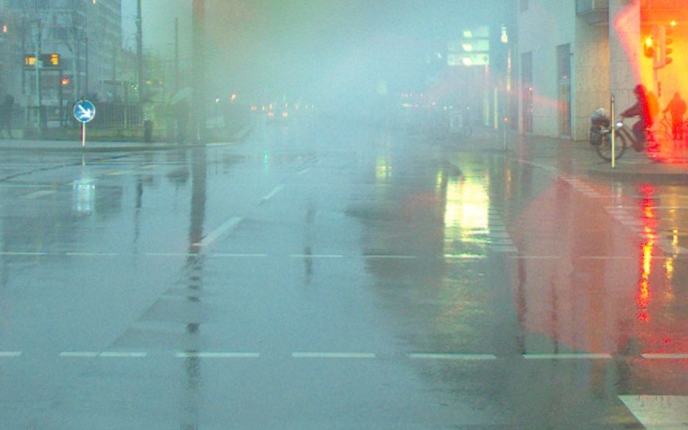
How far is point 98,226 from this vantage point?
39.3 m

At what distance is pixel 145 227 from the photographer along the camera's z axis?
39558mm

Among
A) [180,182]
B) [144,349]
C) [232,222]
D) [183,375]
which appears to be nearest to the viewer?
[183,375]

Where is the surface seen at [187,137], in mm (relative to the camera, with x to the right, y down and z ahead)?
(-5243, -2488, 44968)

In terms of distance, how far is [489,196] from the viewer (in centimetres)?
5697

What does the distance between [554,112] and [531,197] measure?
12.5 ft

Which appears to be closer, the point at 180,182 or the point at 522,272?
the point at 180,182

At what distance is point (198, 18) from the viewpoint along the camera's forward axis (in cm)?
4525

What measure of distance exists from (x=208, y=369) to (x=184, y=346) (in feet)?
1.65

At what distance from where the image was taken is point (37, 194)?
39.1 m

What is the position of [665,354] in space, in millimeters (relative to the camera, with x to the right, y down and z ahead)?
(1936, 799, 8175)

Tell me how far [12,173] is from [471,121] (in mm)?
23397

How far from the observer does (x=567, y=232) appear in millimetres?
52341

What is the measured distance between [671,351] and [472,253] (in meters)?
48.9

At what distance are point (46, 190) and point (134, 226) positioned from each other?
8.87 ft

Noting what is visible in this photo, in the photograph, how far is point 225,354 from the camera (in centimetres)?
802

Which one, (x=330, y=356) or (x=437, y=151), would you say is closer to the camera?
(x=330, y=356)

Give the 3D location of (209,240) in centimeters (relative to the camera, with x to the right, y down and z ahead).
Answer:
(-140, 25, 1412)

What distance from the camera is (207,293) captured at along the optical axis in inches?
406

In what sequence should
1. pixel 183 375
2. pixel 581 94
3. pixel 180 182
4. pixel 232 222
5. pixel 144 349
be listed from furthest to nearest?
pixel 581 94
pixel 180 182
pixel 232 222
pixel 144 349
pixel 183 375

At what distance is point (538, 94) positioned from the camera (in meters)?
56.3

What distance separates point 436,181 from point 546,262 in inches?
295

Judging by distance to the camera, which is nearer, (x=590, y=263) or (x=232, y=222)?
(x=232, y=222)
